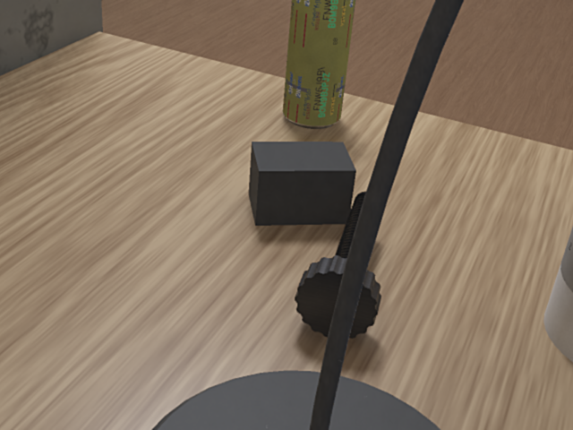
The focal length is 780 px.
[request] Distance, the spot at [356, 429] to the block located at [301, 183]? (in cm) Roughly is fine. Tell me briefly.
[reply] Looks like 21 cm.
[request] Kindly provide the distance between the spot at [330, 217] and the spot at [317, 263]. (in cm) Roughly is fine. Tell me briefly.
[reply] It comes to 11 cm.
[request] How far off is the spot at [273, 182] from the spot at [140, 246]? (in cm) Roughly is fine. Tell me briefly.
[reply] Close to 10 cm.
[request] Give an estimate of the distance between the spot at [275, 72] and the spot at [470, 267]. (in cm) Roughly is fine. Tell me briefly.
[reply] They're about 245 cm apart.
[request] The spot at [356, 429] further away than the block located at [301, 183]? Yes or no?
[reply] no
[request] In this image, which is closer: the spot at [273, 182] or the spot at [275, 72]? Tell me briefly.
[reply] Closer: the spot at [273, 182]
